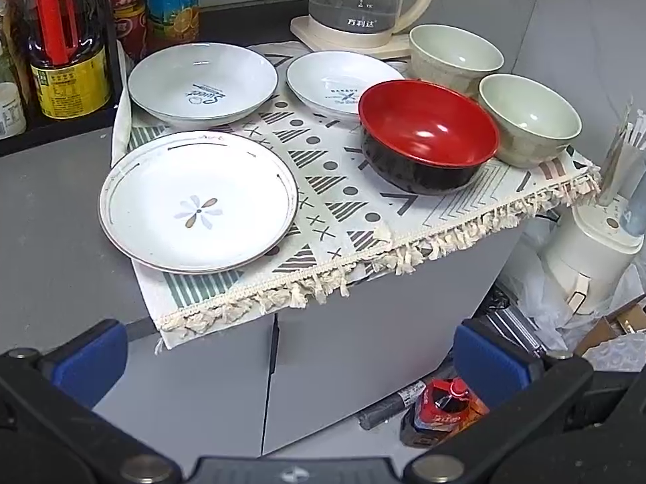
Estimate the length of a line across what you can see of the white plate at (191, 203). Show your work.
Physical span ~ 19.8 cm
Opposite edges: (99, 202), (296, 202)
Apparent span = 296 - 99 = 197 px
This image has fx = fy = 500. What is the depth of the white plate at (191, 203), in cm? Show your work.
Depth = focal length * physical span / apparent span = 500 * 19.8 / 197 = 50.3 cm
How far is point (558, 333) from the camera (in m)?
1.015
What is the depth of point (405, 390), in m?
1.118
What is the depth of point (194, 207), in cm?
50.5
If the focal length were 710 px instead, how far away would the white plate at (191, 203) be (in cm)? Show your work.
Depth = focal length * physical span / apparent span = 710 * 19.8 / 197 = 71.4 cm
